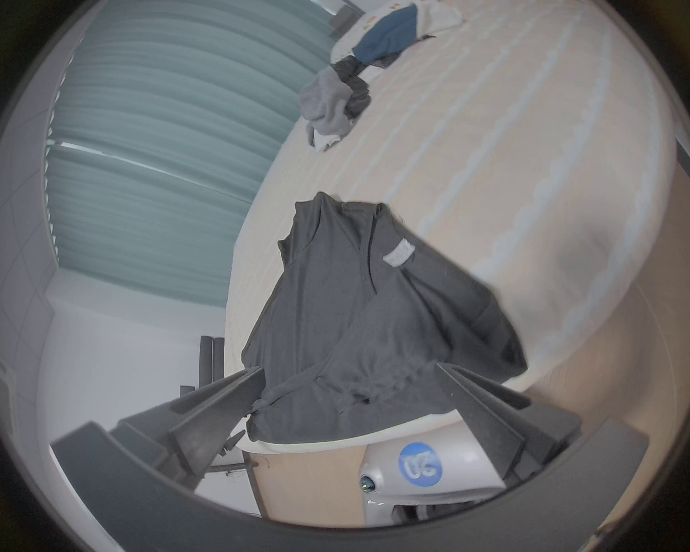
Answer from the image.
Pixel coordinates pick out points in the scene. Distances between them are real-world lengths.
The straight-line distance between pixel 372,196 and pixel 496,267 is 18.8 cm.
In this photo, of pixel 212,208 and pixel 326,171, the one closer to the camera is pixel 326,171.
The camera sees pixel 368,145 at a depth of 29.0 cm.
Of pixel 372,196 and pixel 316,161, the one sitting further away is pixel 316,161.
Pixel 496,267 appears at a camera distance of 12.2 cm.
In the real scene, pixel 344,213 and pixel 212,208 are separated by 175.4 cm, point to point.
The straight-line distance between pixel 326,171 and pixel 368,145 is 13.1 cm.
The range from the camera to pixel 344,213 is 28.4 cm.
